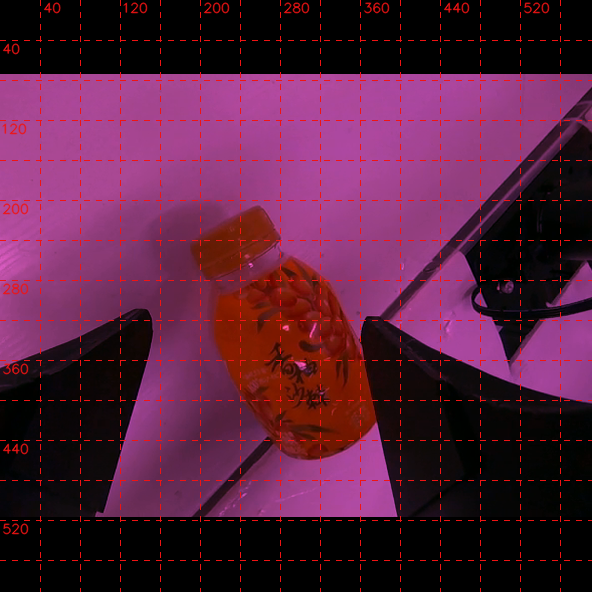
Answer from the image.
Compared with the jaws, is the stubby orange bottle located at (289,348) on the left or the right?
right
